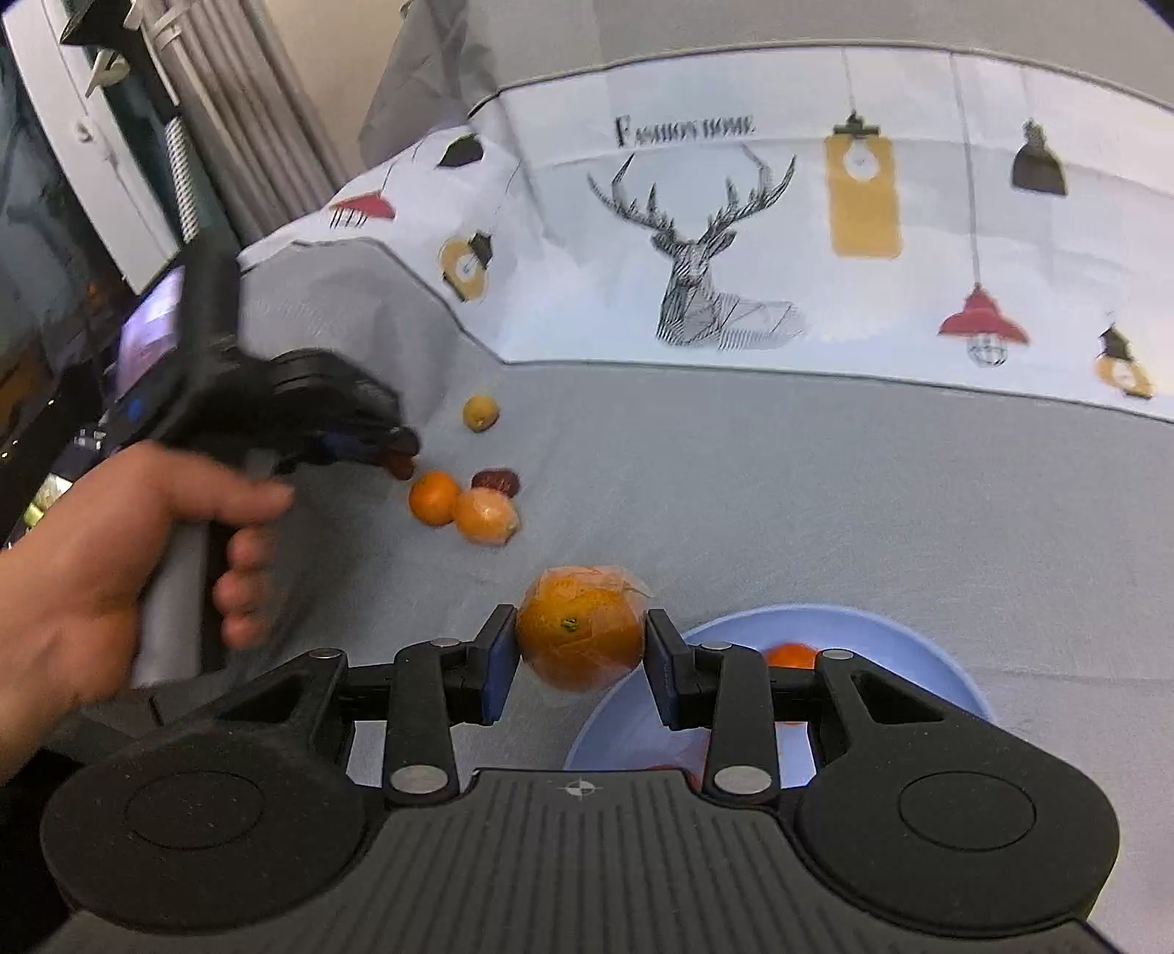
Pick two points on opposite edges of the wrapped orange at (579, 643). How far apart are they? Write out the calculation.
Actual size ≈ 3.3 cm
Opposite edges: (578, 691), (582, 566)
Size in pixels = √((582 - 578)² + (691 - 566)²) = 125 px
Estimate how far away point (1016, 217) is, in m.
0.304
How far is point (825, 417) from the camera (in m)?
0.344
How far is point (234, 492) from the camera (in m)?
0.182
